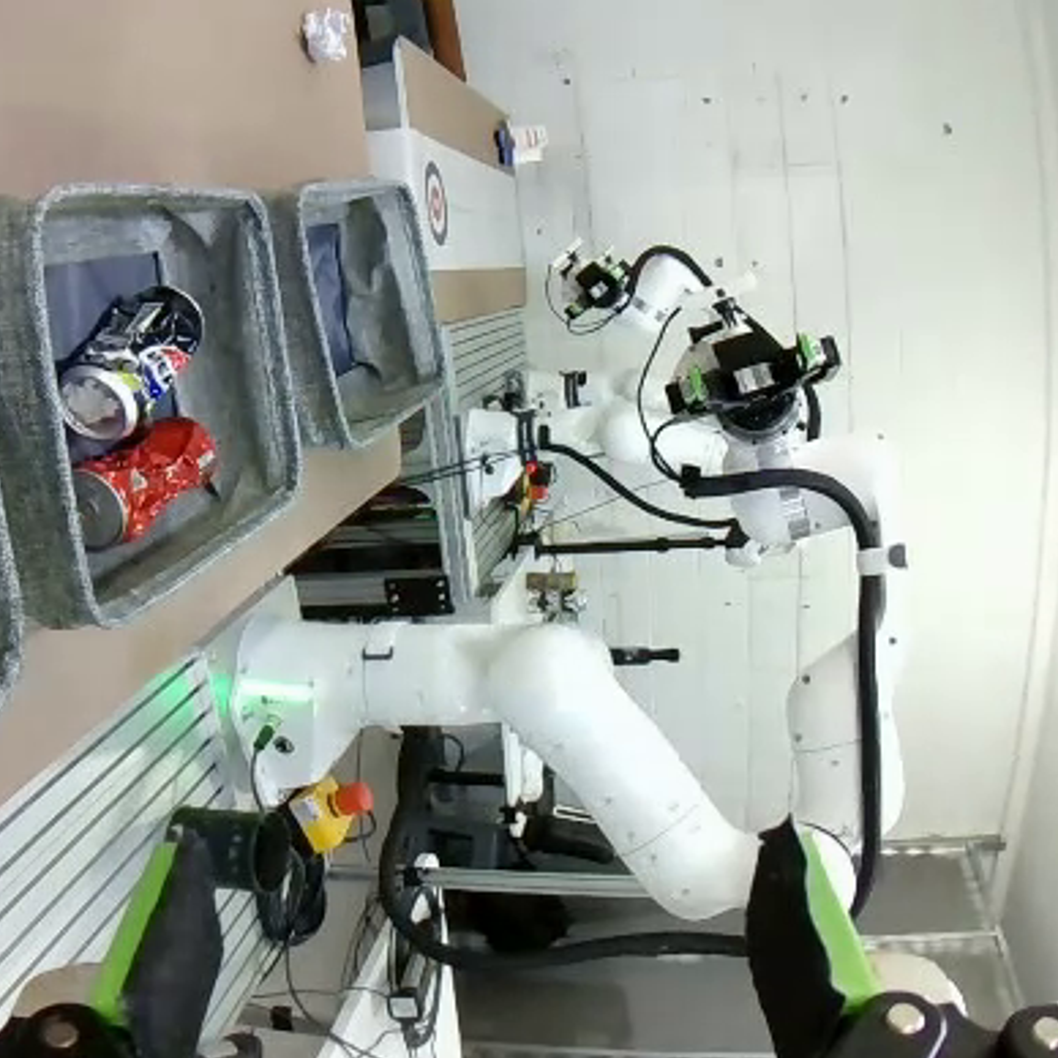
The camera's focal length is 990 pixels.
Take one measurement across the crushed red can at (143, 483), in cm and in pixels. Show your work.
Real size ≈ 4.4 cm
Edge pixels: (124, 449), (160, 513)
Apparent size = √((160 − 124)² + (513 − 449)²) = 73 px
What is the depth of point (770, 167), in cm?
337.9
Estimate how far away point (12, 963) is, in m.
0.69
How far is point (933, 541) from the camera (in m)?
3.62
